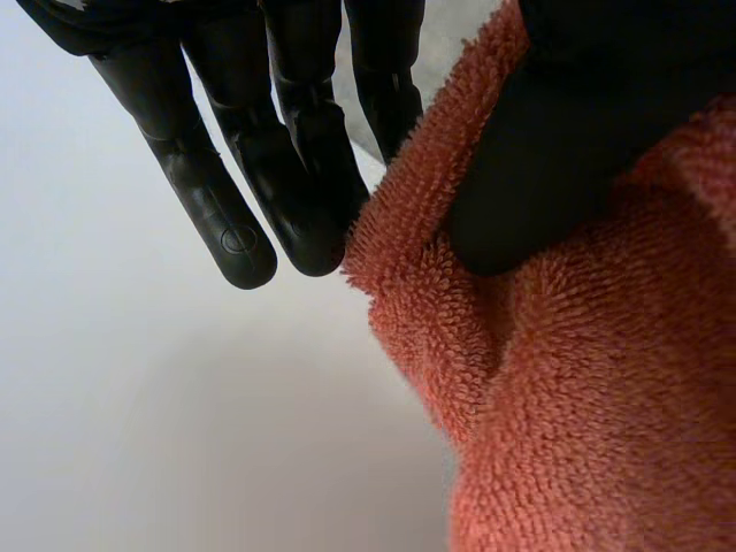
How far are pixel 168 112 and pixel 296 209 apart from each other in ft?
0.134

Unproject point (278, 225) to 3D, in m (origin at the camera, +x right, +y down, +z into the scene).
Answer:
(-0.026, -0.015, 0.129)

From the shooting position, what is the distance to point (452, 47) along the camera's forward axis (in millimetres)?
483

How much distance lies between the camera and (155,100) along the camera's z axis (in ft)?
0.366

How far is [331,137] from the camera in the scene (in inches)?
5.60

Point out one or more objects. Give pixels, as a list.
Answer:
- orange towel (598, 403)

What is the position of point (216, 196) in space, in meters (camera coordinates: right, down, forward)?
(-0.042, -0.023, 0.125)

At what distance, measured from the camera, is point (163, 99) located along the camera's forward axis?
11.2 centimetres

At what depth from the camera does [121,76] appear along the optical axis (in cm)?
10.5

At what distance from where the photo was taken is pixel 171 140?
4.80 inches

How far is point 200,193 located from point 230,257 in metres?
0.019

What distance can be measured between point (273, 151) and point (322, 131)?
20mm

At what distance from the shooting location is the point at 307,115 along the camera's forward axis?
0.465 feet

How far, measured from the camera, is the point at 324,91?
0.467 feet
